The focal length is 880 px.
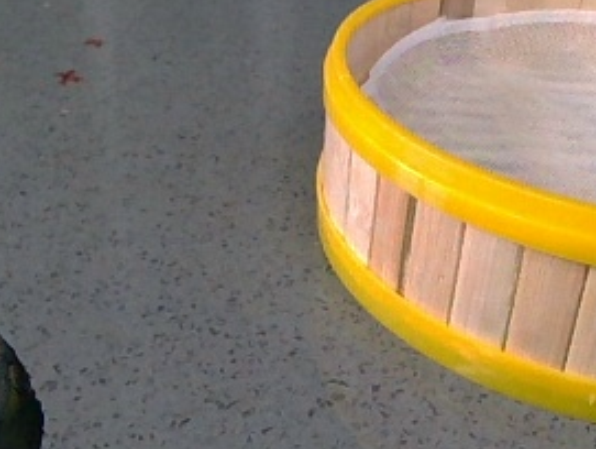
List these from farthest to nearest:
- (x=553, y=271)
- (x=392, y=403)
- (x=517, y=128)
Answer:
1. (x=517, y=128)
2. (x=392, y=403)
3. (x=553, y=271)

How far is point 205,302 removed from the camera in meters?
0.290

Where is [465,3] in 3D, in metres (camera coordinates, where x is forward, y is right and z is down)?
(0.384, 0.074, -0.097)

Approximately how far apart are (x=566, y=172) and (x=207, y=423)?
159mm

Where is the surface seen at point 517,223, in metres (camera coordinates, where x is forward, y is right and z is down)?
(0.229, 0.058, 0.000)

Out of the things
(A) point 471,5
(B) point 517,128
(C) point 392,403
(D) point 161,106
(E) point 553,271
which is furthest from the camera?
(D) point 161,106

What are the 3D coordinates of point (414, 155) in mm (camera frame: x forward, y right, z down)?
(247, 33, -20)

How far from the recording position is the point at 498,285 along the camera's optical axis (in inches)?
9.51

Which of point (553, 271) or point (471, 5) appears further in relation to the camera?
point (471, 5)

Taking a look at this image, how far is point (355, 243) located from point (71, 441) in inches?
4.20

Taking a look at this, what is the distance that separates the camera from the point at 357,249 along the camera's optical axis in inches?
11.20

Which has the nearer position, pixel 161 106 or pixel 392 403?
pixel 392 403

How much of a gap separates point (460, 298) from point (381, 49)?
137 mm

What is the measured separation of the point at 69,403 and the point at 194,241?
8.9 cm

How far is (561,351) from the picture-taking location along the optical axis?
0.790ft

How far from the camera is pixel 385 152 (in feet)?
0.837

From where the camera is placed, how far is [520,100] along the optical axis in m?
0.368

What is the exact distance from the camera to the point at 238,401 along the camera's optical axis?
0.822 feet

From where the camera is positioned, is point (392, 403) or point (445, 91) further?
point (445, 91)

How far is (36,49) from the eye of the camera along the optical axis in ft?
1.551

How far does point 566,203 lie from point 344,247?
0.288ft

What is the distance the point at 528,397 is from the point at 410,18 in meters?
0.180

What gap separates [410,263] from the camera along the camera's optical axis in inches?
10.30
